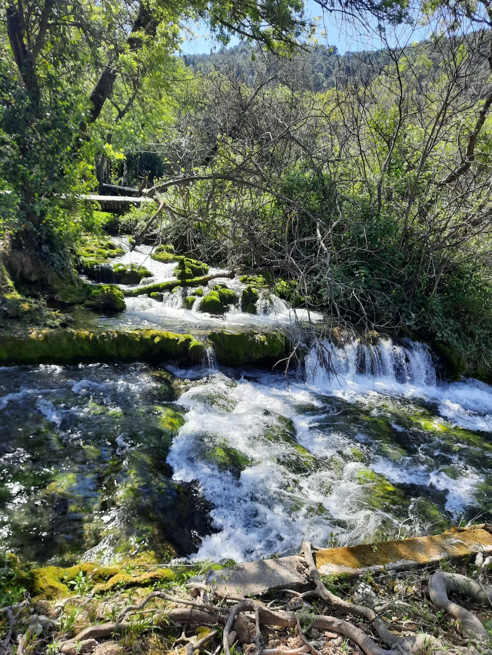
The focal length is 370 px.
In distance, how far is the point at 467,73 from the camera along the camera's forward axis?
6738mm

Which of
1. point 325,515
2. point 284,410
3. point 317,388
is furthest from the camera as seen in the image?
point 317,388

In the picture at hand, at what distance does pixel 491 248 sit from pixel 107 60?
906 cm

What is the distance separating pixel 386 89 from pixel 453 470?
1124cm

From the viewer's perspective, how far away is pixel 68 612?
1.93m

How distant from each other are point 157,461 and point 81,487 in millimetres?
872

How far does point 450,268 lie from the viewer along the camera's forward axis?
8438mm

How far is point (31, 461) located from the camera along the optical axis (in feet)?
13.7

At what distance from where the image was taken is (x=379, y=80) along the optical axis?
30.4 feet

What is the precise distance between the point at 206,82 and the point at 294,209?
19.2 metres

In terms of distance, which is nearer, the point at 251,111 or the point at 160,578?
the point at 160,578

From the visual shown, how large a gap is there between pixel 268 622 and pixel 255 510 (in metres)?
2.23

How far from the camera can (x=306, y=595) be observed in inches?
81.0

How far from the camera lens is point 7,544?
10.4 ft

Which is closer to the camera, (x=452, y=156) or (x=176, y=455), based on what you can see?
(x=176, y=455)

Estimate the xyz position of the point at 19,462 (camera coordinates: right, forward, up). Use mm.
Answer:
(-2524, 4133, -1503)

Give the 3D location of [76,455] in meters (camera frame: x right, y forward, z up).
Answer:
(-2.02, 4.42, -1.53)

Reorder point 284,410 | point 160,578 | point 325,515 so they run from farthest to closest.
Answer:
point 284,410 → point 325,515 → point 160,578

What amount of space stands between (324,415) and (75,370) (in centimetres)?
436

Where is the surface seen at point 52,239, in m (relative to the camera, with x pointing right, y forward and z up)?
(-4.05, 7.78, 1.85)

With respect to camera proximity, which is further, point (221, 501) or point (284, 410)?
point (284, 410)

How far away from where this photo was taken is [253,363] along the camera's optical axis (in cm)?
775

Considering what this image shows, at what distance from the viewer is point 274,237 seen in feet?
19.7
